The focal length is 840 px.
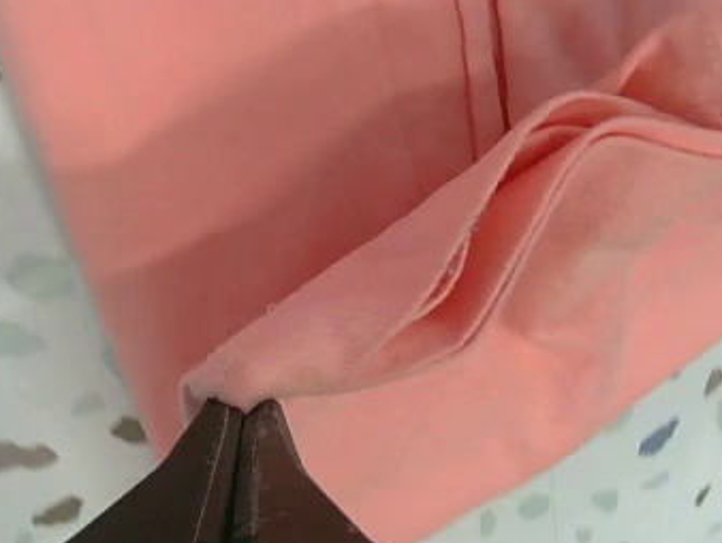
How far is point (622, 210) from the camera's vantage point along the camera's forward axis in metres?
0.186

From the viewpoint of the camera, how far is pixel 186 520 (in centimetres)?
8.7

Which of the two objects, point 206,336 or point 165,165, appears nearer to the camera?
point 165,165

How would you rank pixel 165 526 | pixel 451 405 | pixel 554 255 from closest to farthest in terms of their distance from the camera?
pixel 165 526 → pixel 554 255 → pixel 451 405

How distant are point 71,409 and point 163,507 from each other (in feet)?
0.412

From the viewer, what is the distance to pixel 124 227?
0.189 metres

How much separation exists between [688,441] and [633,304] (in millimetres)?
144

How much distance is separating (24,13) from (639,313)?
0.161 meters

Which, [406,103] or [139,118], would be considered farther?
[406,103]

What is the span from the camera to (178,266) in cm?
19.8

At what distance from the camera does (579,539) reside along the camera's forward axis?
32.4 cm

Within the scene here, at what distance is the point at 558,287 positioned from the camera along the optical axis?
0.648 ft

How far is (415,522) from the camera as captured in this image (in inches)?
8.88

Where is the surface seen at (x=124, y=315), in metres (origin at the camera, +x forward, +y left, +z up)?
(0.199, 0.058, -0.011)

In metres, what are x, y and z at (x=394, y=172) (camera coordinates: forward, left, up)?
(0.215, -0.008, 0.025)

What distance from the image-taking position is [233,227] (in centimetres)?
20.1

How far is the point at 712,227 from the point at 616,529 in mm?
167

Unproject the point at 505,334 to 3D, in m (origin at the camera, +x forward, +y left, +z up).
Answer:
(0.206, -0.035, -0.015)

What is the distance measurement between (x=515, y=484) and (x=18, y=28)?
0.567 ft

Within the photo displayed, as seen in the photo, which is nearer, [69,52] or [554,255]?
[69,52]

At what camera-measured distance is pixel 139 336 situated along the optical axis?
7.95 inches

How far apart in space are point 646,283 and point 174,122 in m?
0.120

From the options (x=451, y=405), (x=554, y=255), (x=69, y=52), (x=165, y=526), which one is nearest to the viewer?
(x=165, y=526)
